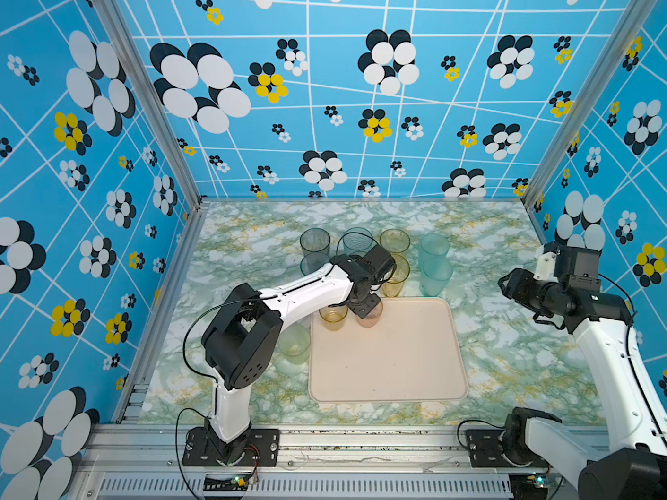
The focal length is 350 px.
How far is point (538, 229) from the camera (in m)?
1.206
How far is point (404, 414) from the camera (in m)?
0.798
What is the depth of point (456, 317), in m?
0.945
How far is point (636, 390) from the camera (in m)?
0.434
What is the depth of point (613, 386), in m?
0.450
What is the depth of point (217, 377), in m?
0.529
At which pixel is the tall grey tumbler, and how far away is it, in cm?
(320, 240), 96.5 cm
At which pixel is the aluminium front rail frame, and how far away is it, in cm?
(316, 461), 73.9 cm
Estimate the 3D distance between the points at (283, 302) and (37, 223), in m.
0.480
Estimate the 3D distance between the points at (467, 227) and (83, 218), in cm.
104.9
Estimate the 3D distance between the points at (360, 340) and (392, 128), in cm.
62.8
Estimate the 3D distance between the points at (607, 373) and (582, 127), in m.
0.796
